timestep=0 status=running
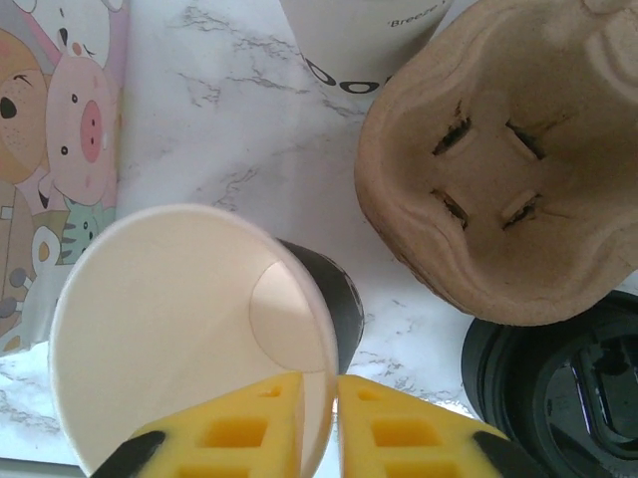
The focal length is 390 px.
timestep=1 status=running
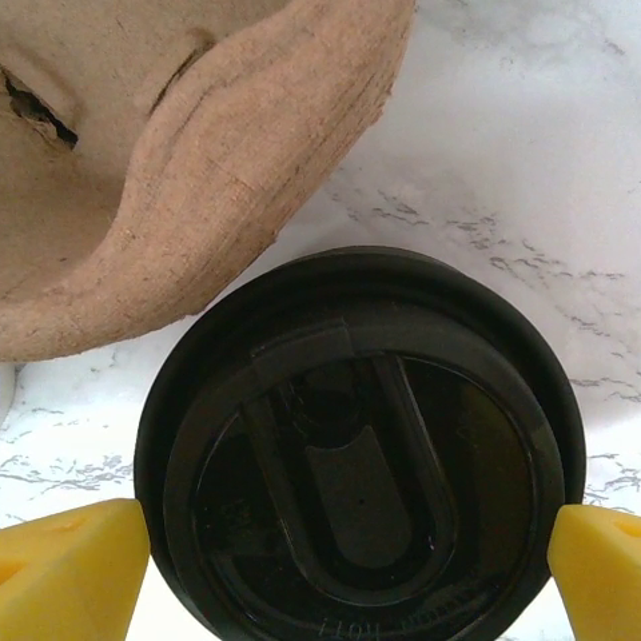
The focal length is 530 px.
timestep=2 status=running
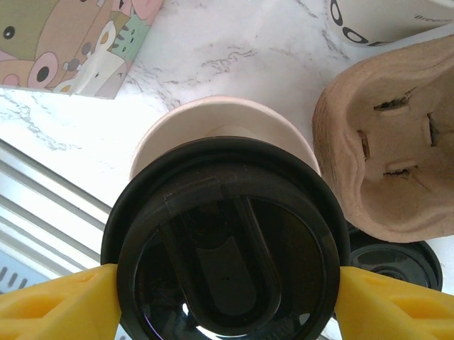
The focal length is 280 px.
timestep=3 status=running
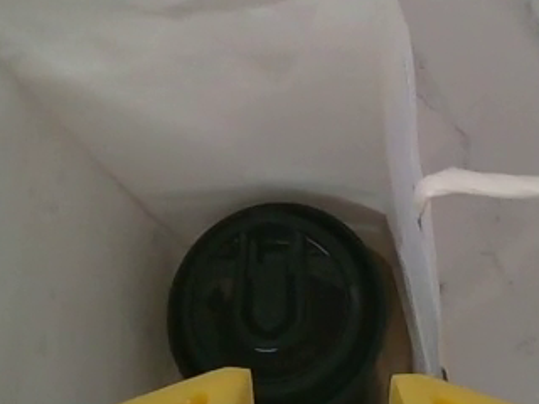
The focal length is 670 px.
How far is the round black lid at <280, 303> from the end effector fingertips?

about 165 millimetres

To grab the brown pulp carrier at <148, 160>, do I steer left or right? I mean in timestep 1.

left

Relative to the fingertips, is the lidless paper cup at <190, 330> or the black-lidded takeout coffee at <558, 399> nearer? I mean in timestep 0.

the lidless paper cup

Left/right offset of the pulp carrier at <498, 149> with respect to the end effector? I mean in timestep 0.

right 79 millimetres

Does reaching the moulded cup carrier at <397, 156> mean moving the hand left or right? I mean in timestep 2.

right

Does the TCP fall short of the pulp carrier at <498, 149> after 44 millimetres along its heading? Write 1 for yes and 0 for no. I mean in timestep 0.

1

